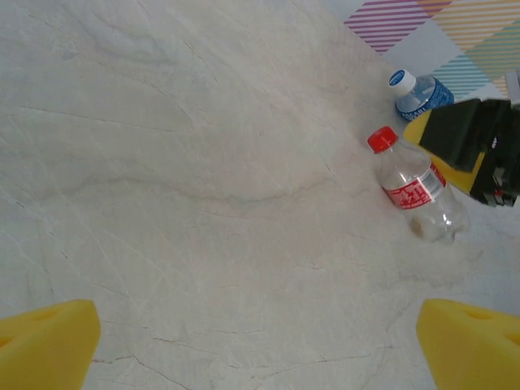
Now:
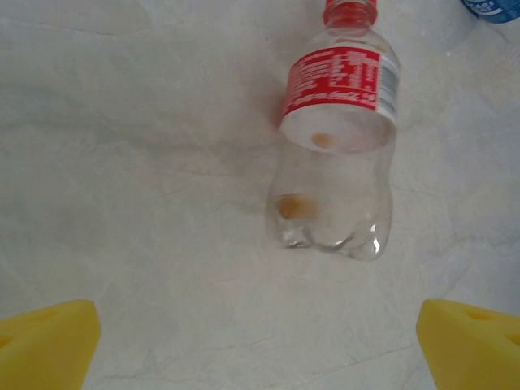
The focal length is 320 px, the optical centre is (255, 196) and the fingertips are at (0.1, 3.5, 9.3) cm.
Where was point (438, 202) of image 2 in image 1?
[384, 248]
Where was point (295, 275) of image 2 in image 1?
[278, 288]
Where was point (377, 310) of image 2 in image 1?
[339, 323]
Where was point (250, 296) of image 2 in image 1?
[248, 299]
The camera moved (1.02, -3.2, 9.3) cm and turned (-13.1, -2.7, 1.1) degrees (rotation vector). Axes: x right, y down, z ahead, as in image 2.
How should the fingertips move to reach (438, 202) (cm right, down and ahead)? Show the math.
In image 1: (384, 248)
Lens distortion: small
Corrected for the turn = (384, 248) rotated by (13.1, 2.7, -1.1) degrees = (401, 172)
Disparity in x = 401 - 438 = -37 px
Pixels from centre = 401 - 255 = 146 px
Depth = (focal length * move right - pixels from centre * move ahead) / disparity = (320 * 1.02 - 146 * 9.3) / (-37) = (326.4 - 1357.8) / (-37) = -1031.4 / (-37) = 27.9 cm
Right of the camera: about 16.2 cm
Down from the camera: about 0.6 cm
Offset = (right, down, depth) - fingertips = (16.2, 0.6, 27.9) - (0.1, 3.5, 9.3) = (16.1, -2.9, 18.6) cm
If I closed now, would that point be between the fingertips? no
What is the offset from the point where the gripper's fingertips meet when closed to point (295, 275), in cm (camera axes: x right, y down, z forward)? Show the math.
In image 1: (278, 288)
Lens distortion: small
Corrected for the turn = (278, 288) rotated by (13.1, 2.7, -1.1) degrees = (293, 212)
Disparity in y = 212 - 275 = -63 px
Pixels from centre = 212 - 196 = 16 px
Depth = (focal length * move down - pixels from centre * move ahead) / disparity = (320 * (-3.2) - 16 * 9.3) / (-63) = (-1024 - 148.8) / (-63) = -1172.8 / (-63) = 18.6 cm
Right of the camera = (x - centre x) * depth / focal length = (295 - 255) * 18.6 / 320 = 2.3 cm
Down from the camera = (y - centre y) * depth / focal length = (275 - 196) * 18.6 / 320 = 4.6 cm
Offset = (right, down, depth) - fingertips = (2.3, 4.6, 18.6) - (0.1, 3.5, 9.3) = (2.2, 1.1, 9.3) cm
If I closed now, would that point be between the fingertips? no
